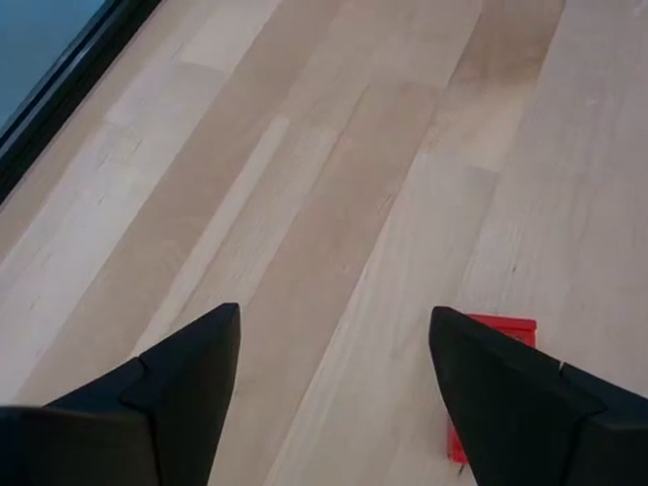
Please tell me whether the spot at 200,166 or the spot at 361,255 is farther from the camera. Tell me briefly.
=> I'd go with the spot at 200,166.
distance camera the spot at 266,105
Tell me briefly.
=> 0.288 m from the camera.
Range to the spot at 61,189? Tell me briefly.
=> That's 0.278 m.
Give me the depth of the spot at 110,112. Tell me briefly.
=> Roughly 0.302 m.
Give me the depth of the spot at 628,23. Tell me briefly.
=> Around 0.282 m.
